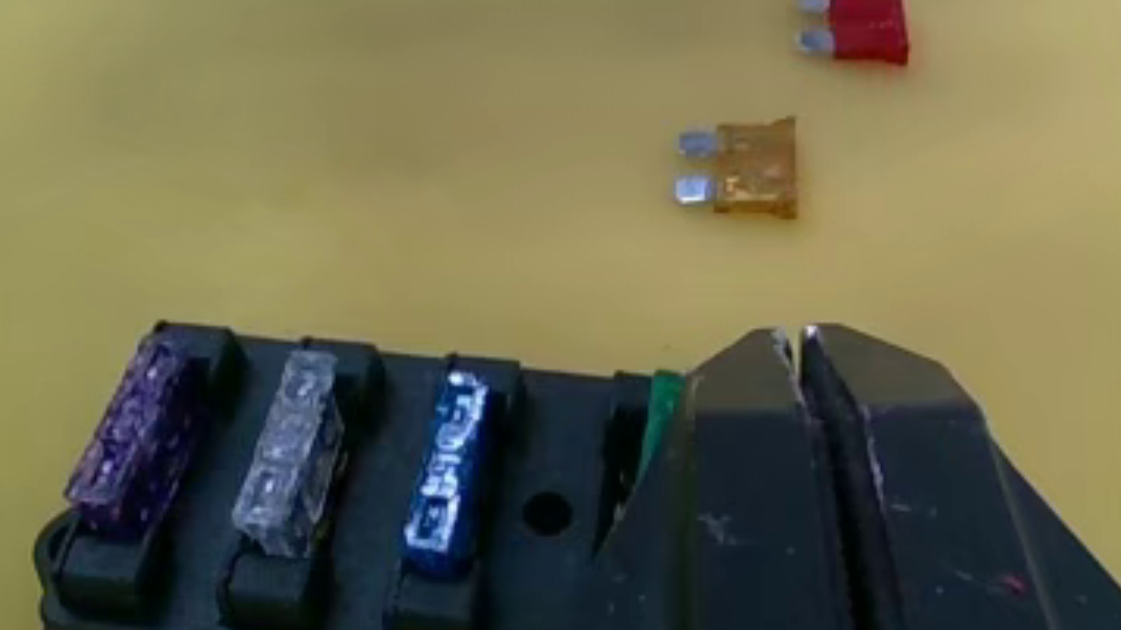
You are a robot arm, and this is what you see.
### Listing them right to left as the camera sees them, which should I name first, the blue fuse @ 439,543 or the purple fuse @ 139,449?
the blue fuse

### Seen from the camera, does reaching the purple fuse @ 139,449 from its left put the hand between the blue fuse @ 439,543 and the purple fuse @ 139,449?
no

